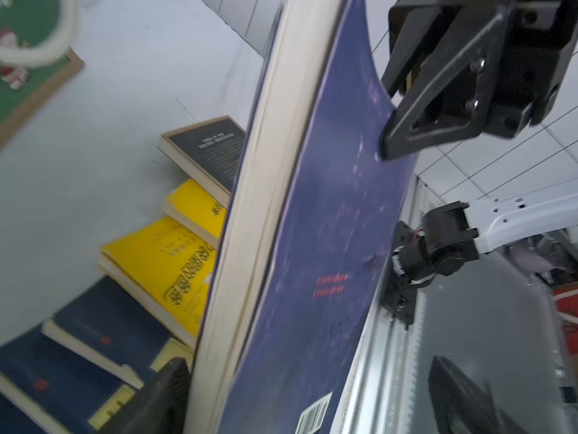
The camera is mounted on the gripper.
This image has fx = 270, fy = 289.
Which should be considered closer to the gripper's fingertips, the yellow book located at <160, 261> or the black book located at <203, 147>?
The yellow book.
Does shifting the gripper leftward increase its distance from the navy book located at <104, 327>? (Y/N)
N.
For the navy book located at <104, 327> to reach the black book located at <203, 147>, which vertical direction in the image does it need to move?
Up.
